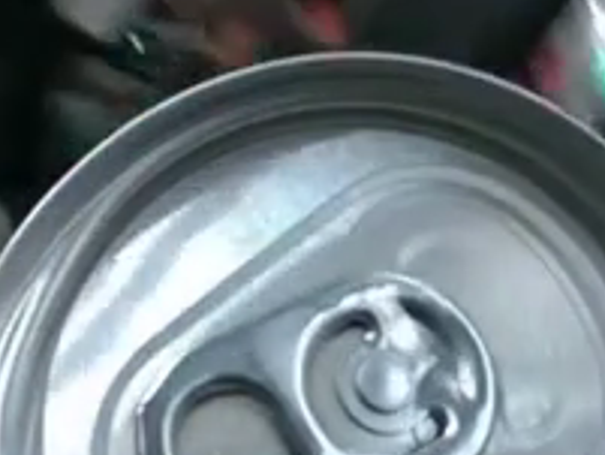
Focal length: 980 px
**If I'm looking through this camera, how far away is the spot at (x=58, y=414), in cm?**
7.7

**Tell me if the spot at (x=446, y=94) is beyond 4cm from the camera. Return a boolean.**
true

**If I drew a straight line from the spot at (x=58, y=414) to the spot at (x=416, y=215), how long would it be, in cm?**
3.4

**Depth order question: does the spot at (x=540, y=384) come after the spot at (x=1, y=179) going away from the camera? Return a boolean.**
false

**what depth is the spot at (x=416, y=215) at
(in cm)**
8.4

**From this vantage point, how far off is the spot at (x=218, y=236), in cm?**
8.3

**At what distance from the camera does the spot at (x=106, y=351) appear, in cm?**
7.9

**How distant is the spot at (x=218, y=236) from the spot at (x=446, y=94), in cm?**
2.4

